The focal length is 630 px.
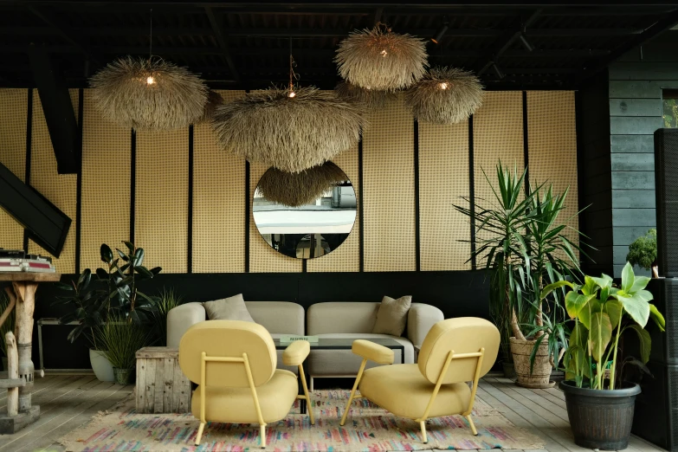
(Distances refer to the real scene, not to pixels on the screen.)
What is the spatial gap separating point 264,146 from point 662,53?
4.44 meters

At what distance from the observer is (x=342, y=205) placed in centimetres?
724

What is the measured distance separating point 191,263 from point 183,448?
134 inches

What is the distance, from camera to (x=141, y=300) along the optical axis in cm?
686

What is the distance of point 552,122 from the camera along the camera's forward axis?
7406 mm

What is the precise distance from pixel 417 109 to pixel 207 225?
272cm

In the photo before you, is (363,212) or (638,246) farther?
(363,212)

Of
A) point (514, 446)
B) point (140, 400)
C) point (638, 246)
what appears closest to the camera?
point (514, 446)

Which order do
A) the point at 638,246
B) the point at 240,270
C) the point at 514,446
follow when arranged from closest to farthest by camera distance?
the point at 514,446 < the point at 638,246 < the point at 240,270

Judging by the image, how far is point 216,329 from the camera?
13.0 feet

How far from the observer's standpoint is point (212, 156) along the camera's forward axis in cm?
732

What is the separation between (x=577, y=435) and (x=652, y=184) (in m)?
3.50

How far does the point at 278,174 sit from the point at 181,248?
1.39 metres

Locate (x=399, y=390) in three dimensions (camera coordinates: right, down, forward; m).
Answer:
(0.41, 1.10, 4.26)

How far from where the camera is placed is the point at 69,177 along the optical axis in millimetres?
7227

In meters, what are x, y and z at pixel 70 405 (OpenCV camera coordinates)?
(-2.23, 1.49, 5.25)

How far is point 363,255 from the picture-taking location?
7.23 metres

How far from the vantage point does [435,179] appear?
734 centimetres

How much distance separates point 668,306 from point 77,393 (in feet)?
16.2

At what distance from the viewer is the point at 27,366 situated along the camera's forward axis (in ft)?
15.1

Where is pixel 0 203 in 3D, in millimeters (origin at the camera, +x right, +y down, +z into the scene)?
(-3520, -230, 6574)

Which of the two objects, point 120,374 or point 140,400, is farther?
point 120,374

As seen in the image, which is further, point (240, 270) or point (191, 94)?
point (240, 270)
